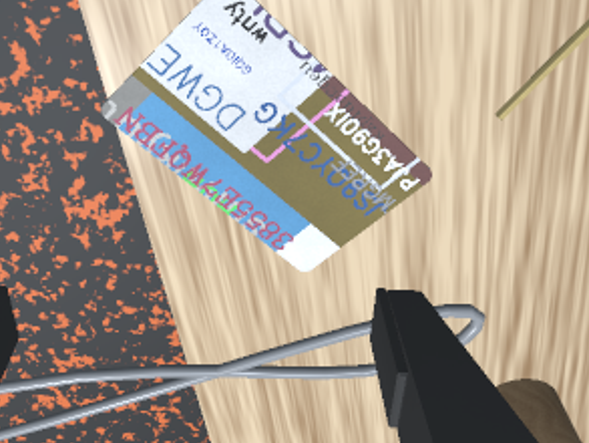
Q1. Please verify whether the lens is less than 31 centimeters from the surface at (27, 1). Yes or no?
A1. yes

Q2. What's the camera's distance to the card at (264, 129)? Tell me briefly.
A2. Somewhere near 18.0 centimeters.

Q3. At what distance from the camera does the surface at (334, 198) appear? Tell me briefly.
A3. Somewhere near 19.5 centimeters.

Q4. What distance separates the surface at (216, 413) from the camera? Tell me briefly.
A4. Estimated at 25.4 centimeters.

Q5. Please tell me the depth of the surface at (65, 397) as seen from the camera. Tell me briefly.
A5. About 24.6 centimeters.

